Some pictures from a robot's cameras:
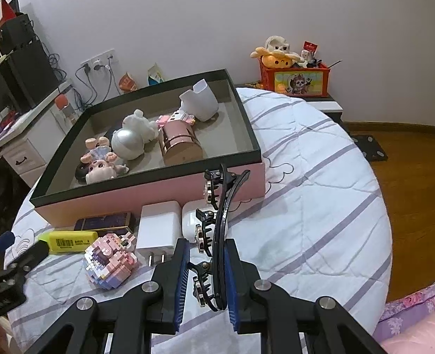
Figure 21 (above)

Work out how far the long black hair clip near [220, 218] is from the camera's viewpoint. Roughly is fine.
0.12 meters.

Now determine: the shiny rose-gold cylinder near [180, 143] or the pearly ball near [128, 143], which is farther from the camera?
The pearly ball.

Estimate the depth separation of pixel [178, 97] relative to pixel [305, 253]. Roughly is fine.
0.20 meters.

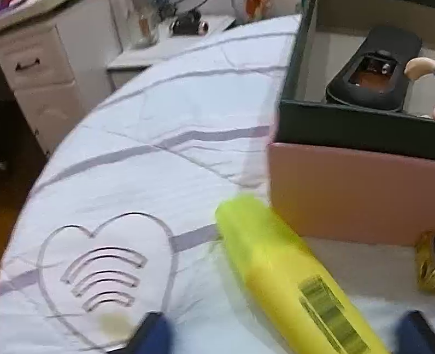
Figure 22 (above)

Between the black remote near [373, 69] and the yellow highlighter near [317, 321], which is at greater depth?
The black remote.

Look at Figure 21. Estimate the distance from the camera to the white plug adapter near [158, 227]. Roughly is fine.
0.19 meters.

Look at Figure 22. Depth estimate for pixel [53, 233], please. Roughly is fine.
0.15 meters.

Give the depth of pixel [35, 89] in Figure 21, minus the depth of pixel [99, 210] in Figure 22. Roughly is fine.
0.64 meters.

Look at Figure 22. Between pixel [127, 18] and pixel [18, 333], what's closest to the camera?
Pixel [18, 333].

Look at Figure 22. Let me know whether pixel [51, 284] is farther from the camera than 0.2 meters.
No.

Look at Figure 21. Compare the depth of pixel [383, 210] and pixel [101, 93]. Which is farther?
Pixel [101, 93].

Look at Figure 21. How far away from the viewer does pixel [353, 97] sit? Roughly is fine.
1.20 meters.

